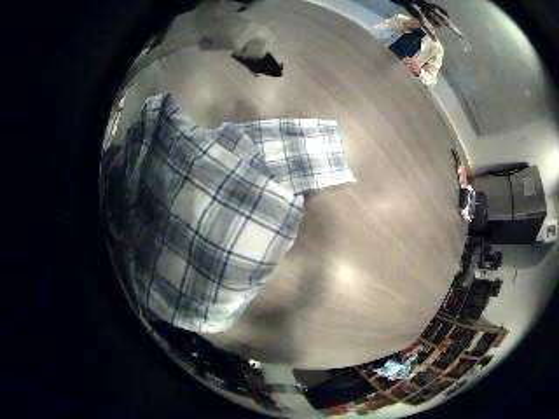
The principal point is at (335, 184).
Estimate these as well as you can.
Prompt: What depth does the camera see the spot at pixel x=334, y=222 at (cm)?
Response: 21.1

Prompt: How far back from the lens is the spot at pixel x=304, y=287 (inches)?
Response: 6.9

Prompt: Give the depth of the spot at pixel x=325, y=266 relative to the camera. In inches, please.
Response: 7.6

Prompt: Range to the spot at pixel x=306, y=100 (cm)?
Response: 21.9

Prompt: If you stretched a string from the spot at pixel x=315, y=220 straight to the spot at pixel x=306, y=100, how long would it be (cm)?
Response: 21.8

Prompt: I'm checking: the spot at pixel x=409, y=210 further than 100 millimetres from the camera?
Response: Yes

